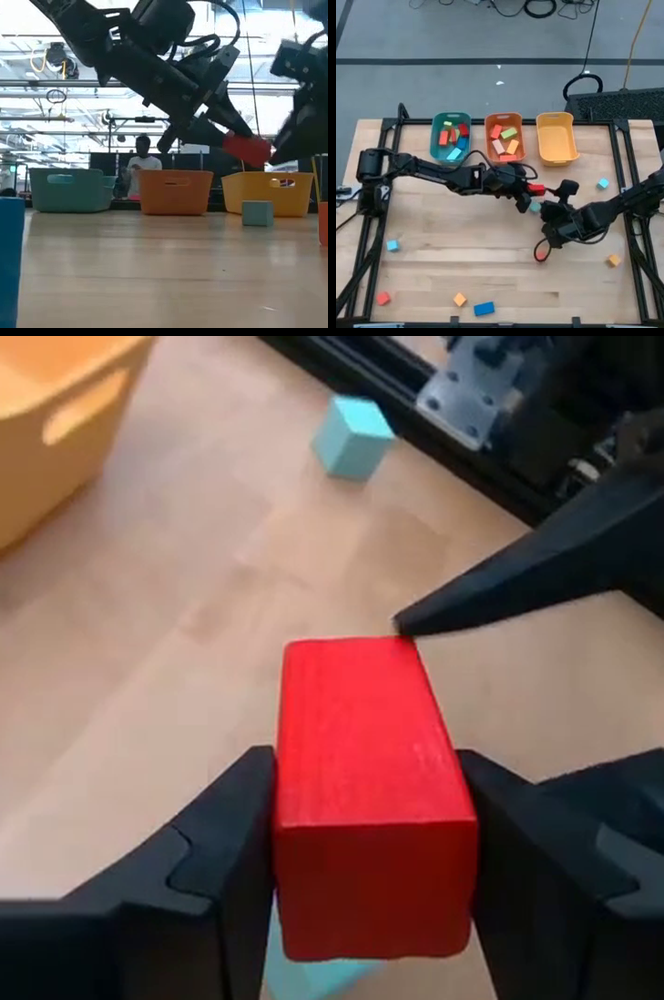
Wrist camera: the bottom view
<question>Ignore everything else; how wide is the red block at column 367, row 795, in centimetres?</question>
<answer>2.9 cm</answer>
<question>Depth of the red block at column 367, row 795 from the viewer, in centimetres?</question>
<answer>8.8 cm</answer>
